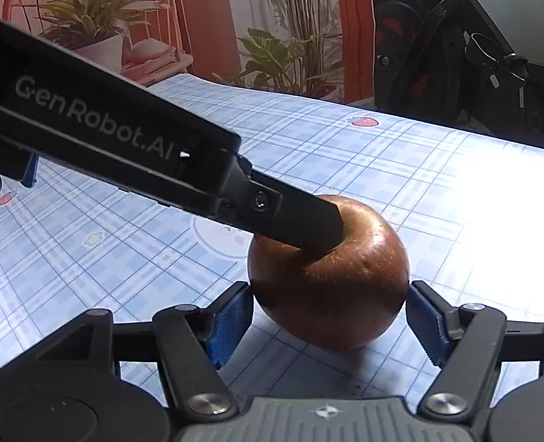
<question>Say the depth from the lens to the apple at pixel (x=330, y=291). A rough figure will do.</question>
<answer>0.12 meters</answer>
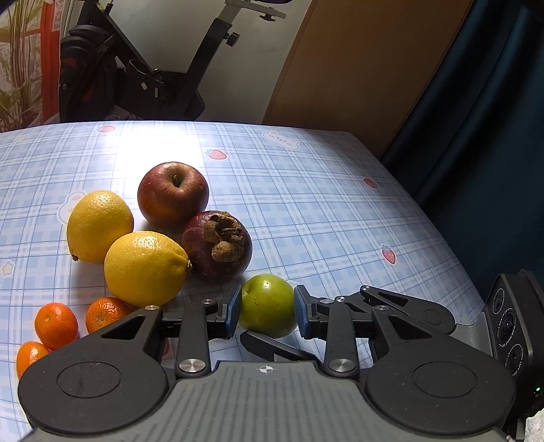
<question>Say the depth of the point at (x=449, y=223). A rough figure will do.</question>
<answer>0.43 meters</answer>
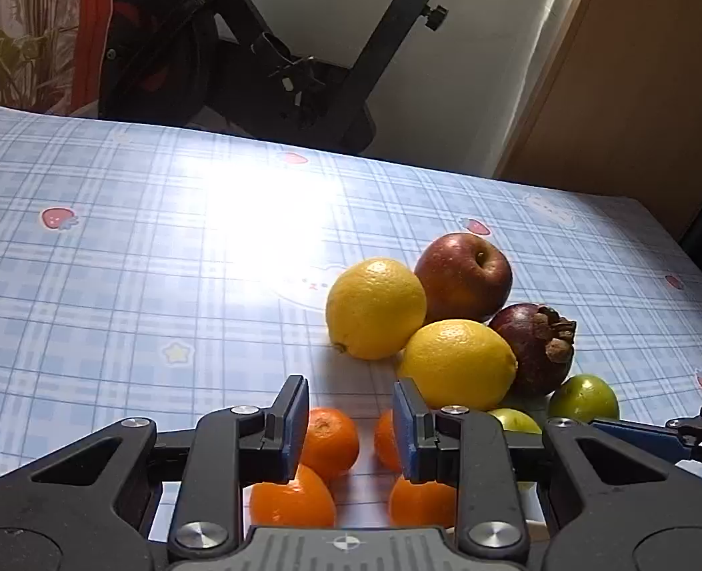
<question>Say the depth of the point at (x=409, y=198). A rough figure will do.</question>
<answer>0.46 meters</answer>
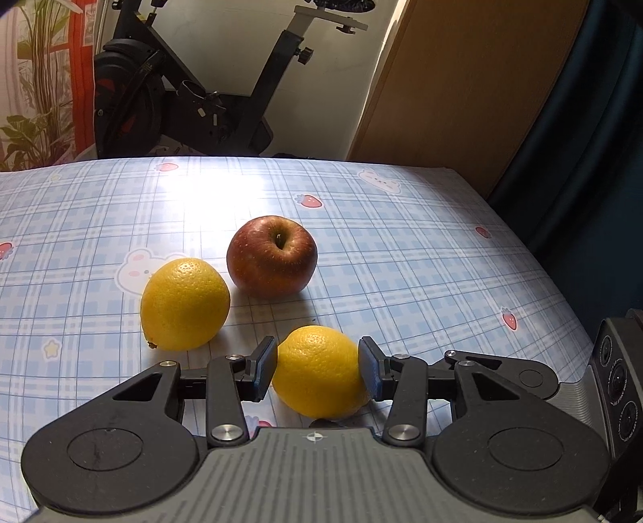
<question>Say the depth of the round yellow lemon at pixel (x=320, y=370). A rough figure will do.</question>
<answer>0.15 meters</answer>
